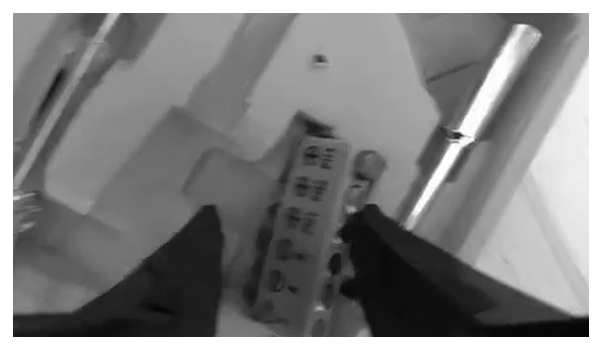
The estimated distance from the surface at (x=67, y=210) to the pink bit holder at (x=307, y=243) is 6 centimetres.
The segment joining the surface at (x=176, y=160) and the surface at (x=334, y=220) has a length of 4 centimetres.
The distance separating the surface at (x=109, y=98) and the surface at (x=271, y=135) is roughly 4 centimetres.
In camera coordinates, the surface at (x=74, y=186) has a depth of 10 centimetres.
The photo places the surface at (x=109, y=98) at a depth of 10 centimetres.
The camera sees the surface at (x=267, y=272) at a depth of 11 centimetres.
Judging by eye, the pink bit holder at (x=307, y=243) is 11 centimetres from the camera.
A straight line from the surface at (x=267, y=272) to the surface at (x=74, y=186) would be 5 centimetres long.
